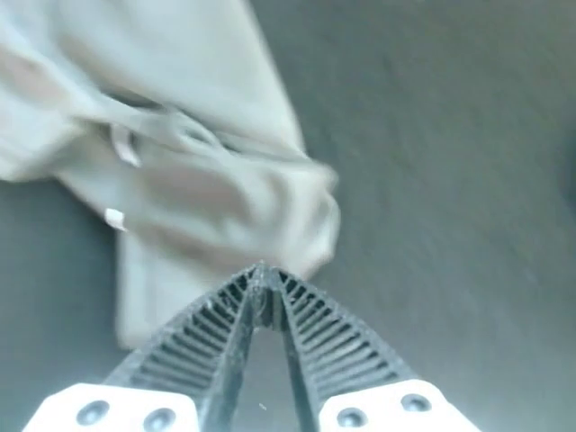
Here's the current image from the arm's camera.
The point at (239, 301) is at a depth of 10.2cm.
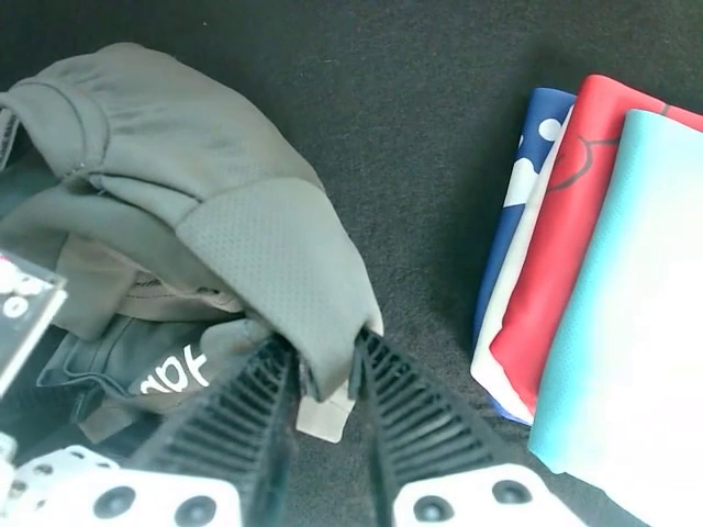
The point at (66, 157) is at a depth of 14.0cm.
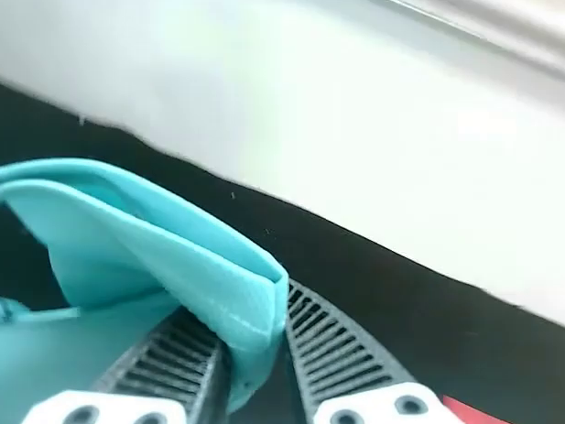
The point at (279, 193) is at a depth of 46.0cm.
